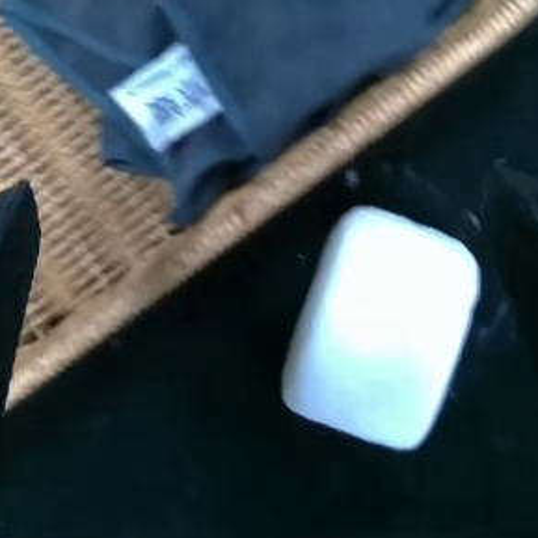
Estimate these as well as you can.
Please report the distance between the lens and the white rounded soap-like block near [393, 293]. Report lengths in mm. Digits only.
230
Let's figure out how wide the white rounded soap-like block near [393, 293] is. Report lengths in mm. Digits only.
63
